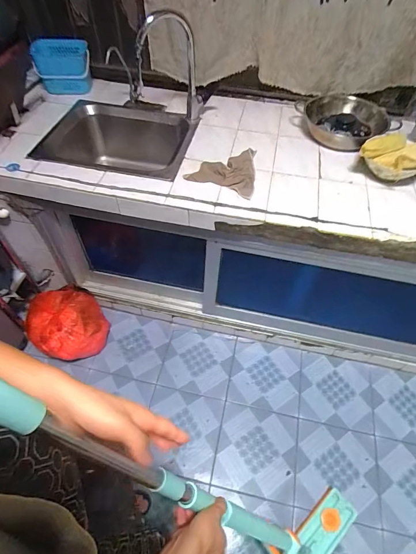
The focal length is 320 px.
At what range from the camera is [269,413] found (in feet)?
4.218

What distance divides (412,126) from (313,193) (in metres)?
0.542

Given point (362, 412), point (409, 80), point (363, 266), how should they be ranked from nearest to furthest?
1. point (363, 266)
2. point (409, 80)
3. point (362, 412)

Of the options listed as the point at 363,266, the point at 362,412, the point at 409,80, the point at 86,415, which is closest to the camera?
the point at 86,415

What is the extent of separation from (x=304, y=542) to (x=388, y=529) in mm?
291

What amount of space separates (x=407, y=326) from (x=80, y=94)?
151.0 centimetres

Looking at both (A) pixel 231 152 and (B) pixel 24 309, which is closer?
(A) pixel 231 152

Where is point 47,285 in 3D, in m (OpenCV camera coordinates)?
(-0.720, 0.040, 1.442)

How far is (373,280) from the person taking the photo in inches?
40.93

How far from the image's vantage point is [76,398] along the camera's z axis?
1.089ft

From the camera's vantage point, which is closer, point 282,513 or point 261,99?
point 282,513

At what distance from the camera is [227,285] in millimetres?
1252

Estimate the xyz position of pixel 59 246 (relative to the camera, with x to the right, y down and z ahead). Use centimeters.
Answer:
(-61.2, -12.7, 132.6)

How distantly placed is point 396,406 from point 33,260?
1607 mm

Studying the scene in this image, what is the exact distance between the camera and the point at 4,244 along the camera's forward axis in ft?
4.070

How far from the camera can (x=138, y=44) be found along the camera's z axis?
919 millimetres

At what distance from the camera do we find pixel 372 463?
3.867 ft

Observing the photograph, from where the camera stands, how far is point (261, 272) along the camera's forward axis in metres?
1.137

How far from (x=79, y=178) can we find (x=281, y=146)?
67.1 cm

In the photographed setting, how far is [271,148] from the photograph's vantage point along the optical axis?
1.091 m

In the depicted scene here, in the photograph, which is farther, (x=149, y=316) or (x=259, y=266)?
(x=149, y=316)

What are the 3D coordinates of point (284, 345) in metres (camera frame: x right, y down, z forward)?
(0.339, 0.303, 1.427)

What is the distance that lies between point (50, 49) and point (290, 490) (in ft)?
5.928
